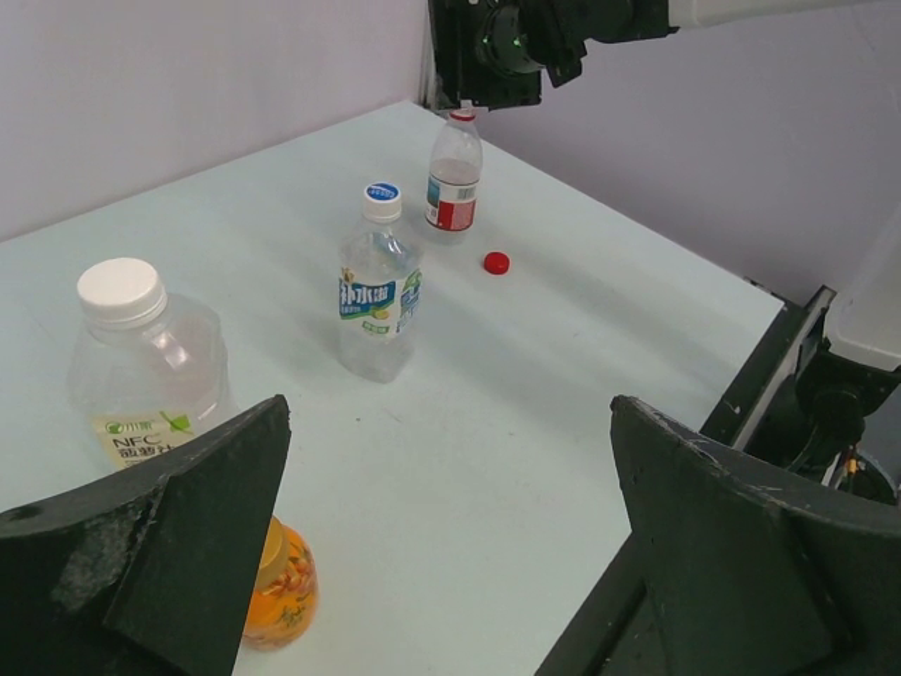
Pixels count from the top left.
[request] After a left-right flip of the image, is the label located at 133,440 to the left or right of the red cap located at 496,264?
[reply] Right.
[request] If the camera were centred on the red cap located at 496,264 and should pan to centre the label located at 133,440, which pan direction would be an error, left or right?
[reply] Right.
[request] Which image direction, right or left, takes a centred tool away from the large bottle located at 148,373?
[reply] Right.
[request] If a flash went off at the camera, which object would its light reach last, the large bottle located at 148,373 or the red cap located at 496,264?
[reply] The red cap.
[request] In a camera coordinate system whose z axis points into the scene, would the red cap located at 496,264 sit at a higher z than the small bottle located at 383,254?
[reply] Yes.
